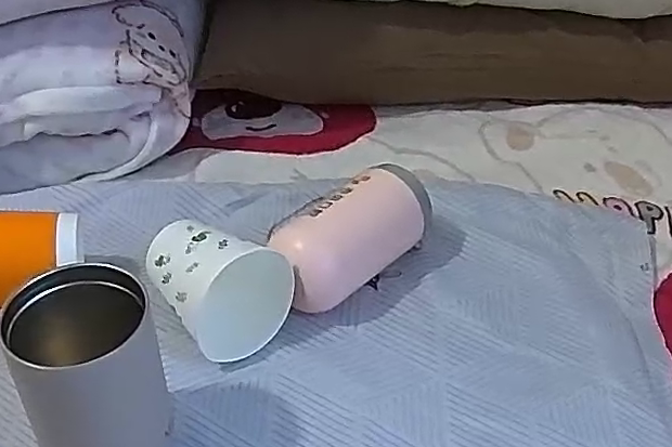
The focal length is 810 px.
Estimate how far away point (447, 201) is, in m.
0.586
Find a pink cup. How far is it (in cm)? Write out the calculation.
Position in the image: (351, 238)
Edges: (325, 195), (377, 276)
Apparent span = sqrt((377 - 325)**2 + (276 - 195)**2) = 96 px
Actual span ~ 5.9 cm
Distance from the camera = focal length * actual span / apparent span = 810 * 5.9 / 96 = 49.8 cm
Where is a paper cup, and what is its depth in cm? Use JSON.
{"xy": [222, 291], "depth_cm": 43.6}
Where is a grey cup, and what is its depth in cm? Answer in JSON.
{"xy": [85, 391], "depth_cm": 33.9}
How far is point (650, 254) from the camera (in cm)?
57.7
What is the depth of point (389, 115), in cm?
72.4
